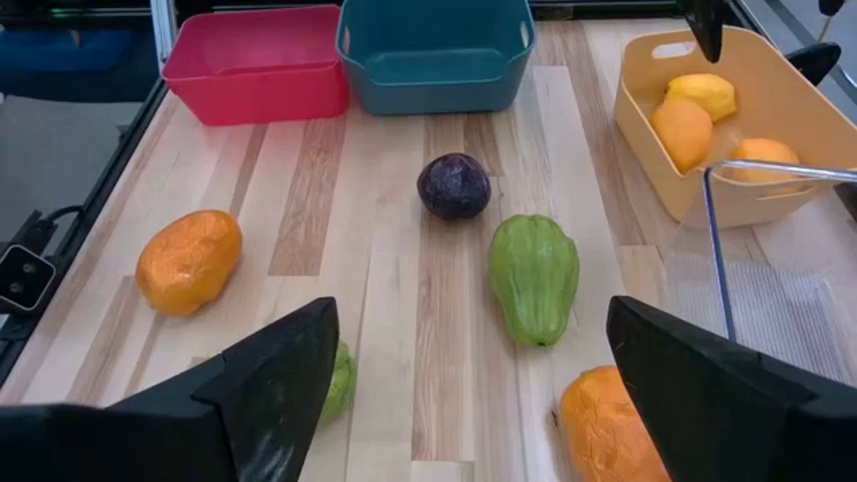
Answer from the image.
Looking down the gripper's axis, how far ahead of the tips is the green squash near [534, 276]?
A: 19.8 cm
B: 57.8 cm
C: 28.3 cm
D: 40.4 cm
A
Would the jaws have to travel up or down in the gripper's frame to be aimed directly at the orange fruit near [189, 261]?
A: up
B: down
B
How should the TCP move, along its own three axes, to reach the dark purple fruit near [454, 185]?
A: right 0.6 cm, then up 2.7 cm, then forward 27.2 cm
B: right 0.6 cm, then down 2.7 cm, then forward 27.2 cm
B
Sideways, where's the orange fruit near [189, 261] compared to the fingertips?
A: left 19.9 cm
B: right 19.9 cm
A
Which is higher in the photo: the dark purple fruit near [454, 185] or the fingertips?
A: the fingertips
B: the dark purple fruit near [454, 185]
B
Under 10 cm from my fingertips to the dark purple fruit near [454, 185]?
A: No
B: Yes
A
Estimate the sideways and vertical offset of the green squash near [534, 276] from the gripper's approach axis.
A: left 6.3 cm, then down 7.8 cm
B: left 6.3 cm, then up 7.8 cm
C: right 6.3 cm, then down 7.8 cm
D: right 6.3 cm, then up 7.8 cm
C
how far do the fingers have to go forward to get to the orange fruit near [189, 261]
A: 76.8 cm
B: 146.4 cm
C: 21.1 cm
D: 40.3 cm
C
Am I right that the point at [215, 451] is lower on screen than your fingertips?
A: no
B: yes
B
